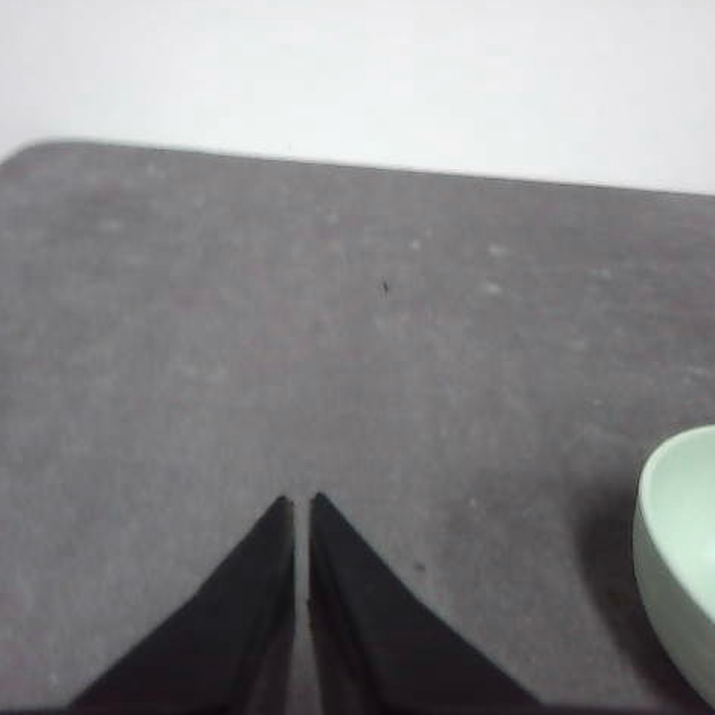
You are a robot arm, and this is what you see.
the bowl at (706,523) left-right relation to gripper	Right.
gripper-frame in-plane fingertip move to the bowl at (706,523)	15.5 cm to the right, then 8.6 cm down.
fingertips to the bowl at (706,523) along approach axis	12.3 cm.
